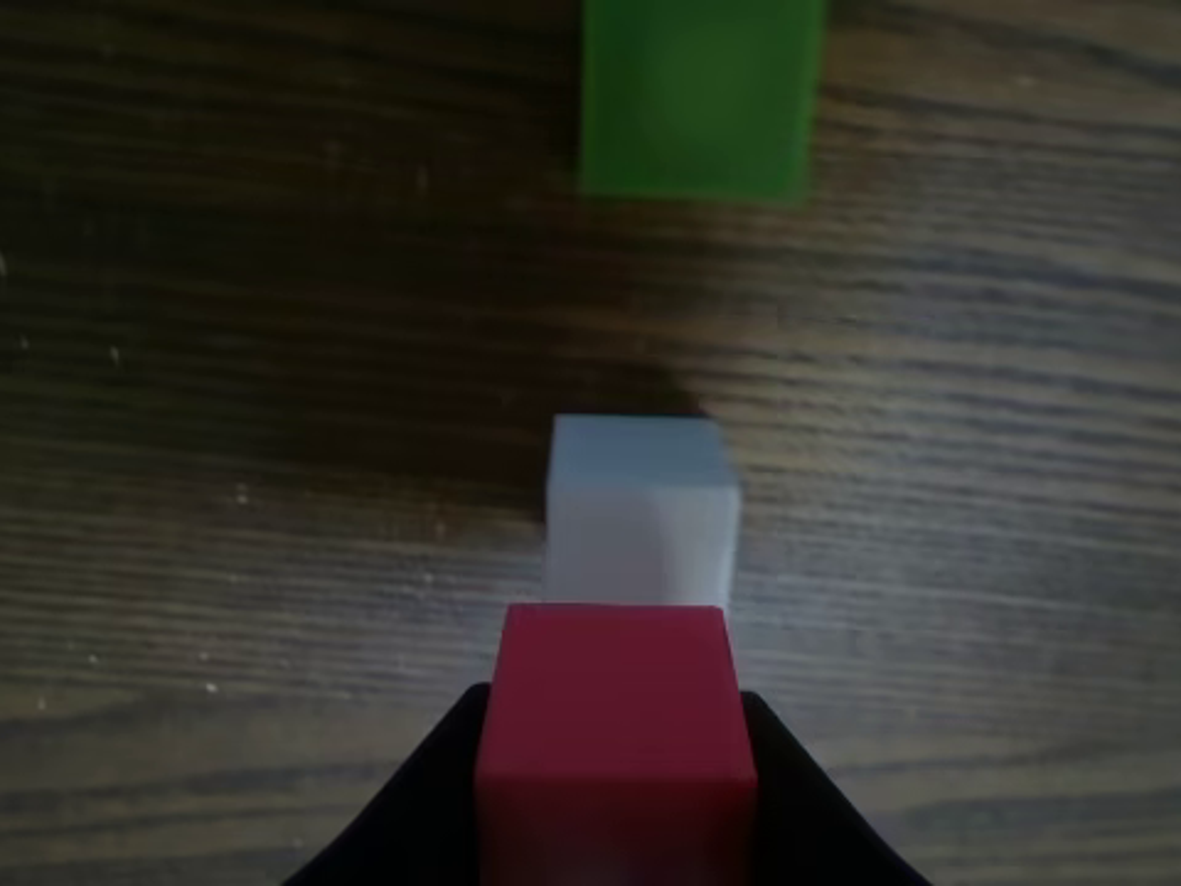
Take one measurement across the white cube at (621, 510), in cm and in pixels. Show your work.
True size ≈ 2.5 cm
Edge pixels: (548, 507), (740, 515)
Size in the image = √((740 − 548)² + (515 − 507)²) = 192 px
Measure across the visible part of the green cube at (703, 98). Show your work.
True size ≈ 2.5 cm
Edge pixels: (580, 96), (811, 101)
Size in the image = √((811 − 580)² + (101 − 96)²) = 231 px
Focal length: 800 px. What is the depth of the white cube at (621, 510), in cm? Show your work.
Depth = focal length × true size / size in the image = 800 × 2.5 / 192 = 10.4 cm
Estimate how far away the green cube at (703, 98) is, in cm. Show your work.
Depth = focal length × true size / size in the image = 800 × 2.5 / 231 = 8.7 cm
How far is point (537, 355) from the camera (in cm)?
12.5
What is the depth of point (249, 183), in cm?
11.4
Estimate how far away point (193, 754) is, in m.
0.153
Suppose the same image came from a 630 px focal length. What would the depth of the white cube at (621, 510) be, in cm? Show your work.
Depth = focal length × true size / size in the image = 630 × 2.5 / 192 = 8.2 cm
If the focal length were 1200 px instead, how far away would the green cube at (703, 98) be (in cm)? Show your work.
Depth = focal length × true size / size in the image = 1200 × 2.5 / 231 = 13.0 cm
